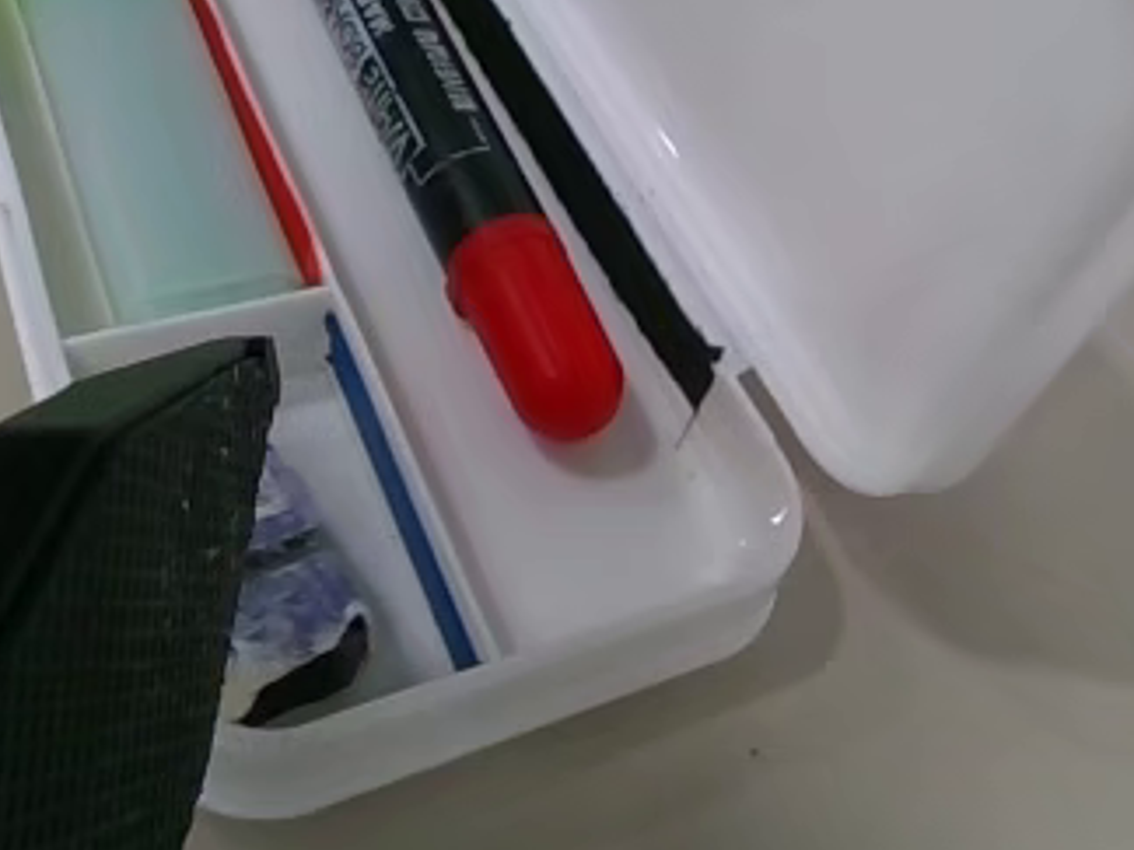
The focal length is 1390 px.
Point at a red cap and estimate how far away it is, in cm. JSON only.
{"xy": [512, 285], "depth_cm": 20.5}
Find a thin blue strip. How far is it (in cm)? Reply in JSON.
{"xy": [344, 355], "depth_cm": 20.4}
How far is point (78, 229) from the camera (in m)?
0.209
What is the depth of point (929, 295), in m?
0.183
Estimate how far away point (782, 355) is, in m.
0.204
